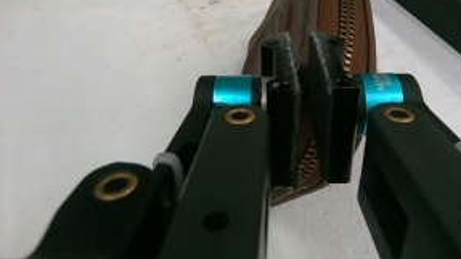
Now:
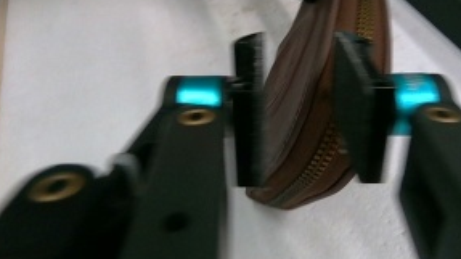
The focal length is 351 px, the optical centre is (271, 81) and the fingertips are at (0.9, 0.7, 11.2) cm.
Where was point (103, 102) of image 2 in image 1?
[70, 107]
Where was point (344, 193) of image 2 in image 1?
[321, 192]
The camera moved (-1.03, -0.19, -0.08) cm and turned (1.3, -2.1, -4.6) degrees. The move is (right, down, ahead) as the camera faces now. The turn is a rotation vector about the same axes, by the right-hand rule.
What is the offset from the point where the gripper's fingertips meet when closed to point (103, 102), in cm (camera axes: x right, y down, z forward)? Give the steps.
Match in image 1: (70, 107)
Lens distortion: small
Corrected for the turn = (70, 107) rotated by (-1.3, 2.1, 4.6) degrees = (85, 99)
Disparity in x = 85 − 103 = -18 px
Pixels from centre = 85 − 271 = -186 px
Depth = (focal length × move right − pixels from centre × move ahead) / disparity = (351 × (-1.03) − (-186) × (-0.08)) / (-18) = (-361.53 − 14.88) / (-18) = -376.41 / (-18) = 20.9 cm
Right of the camera = (x − centre x) × depth / focal length = (103 − 271) × 20.9 / 351 = -10.0 cm
Down from the camera = (y − centre y) × depth / focal length = (102 − 81) × 20.9 / 351 = 1.3 cm
From the fingertips = (right, down, depth) − fingertips = (-10.0, 1.3, 20.9) − (0.9, 0.7, 11.2) = (-10.9, 0.6, 9.7) cm
Is that point where the fingertips would close? no
